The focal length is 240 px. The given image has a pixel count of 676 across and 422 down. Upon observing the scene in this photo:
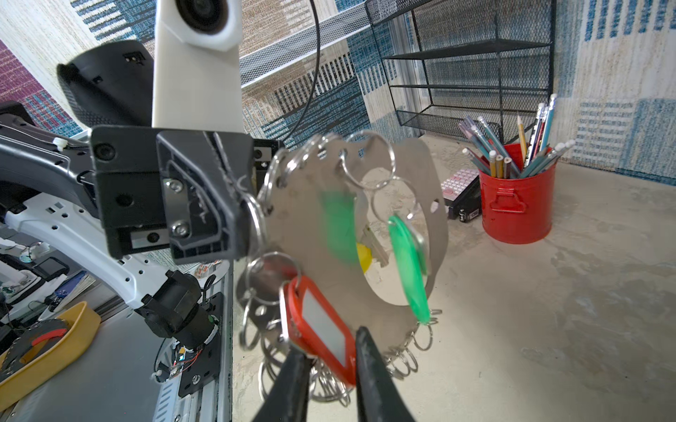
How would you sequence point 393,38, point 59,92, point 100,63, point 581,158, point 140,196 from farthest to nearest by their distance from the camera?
point 393,38 → point 59,92 → point 581,158 → point 100,63 → point 140,196

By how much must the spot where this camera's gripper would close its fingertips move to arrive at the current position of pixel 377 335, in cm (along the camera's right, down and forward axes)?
(2.2, 0.9, 2.4)

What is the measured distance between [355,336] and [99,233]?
1.426 feet

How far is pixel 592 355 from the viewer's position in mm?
245

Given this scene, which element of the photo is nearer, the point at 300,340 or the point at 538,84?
the point at 300,340

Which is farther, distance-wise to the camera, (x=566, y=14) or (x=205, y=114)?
(x=566, y=14)

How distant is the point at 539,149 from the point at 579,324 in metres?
0.212

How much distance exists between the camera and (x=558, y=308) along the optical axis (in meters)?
0.286

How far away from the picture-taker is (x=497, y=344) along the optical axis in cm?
28.4

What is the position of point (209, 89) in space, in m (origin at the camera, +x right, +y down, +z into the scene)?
(-0.070, -0.062, 0.132)

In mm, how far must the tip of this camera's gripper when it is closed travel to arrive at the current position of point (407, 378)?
265

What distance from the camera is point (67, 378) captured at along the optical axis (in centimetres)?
55.1

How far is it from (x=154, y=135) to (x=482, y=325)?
0.379 m

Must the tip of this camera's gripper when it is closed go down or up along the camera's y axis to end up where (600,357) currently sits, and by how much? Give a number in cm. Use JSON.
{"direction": "down", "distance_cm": 9.2}

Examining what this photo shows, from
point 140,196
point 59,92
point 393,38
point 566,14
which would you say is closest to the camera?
point 140,196

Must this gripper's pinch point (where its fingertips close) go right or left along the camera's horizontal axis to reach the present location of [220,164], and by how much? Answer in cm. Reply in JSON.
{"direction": "left", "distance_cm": 4.7}

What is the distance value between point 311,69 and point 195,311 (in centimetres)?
61.3

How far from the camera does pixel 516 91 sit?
0.494 metres

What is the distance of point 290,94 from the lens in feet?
2.175

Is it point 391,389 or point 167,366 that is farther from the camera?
point 167,366

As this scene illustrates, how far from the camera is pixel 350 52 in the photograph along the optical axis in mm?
678

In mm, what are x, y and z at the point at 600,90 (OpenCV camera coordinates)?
(435, -180, 386)

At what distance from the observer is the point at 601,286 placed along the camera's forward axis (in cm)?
28.5

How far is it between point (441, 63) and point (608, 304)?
0.584m

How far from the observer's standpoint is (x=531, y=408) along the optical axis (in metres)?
0.234

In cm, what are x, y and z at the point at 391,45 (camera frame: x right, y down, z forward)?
(17.1, -45.6, 70.9)

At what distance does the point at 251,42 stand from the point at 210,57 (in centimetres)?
58.0
